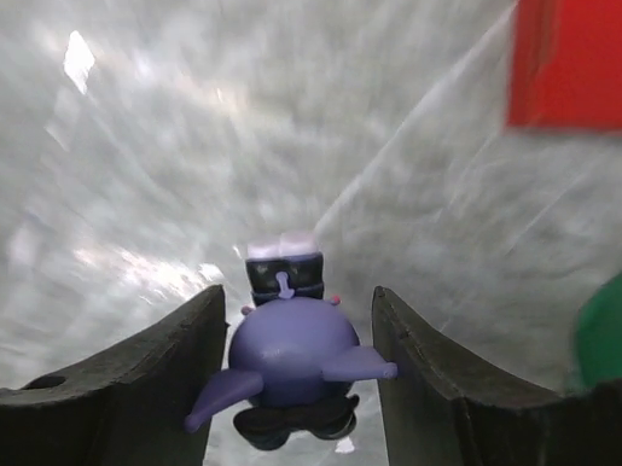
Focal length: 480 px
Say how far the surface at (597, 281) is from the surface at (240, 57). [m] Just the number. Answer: 0.196
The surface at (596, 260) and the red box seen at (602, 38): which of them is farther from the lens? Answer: surface at (596, 260)
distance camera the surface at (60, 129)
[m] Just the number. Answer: 0.215
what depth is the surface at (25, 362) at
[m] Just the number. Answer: 0.224
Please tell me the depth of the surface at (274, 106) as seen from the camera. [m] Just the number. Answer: 0.214
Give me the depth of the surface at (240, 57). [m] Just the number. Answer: 0.213
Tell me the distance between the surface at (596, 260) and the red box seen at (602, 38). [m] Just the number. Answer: 0.098
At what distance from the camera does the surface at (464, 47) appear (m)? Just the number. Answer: 0.213
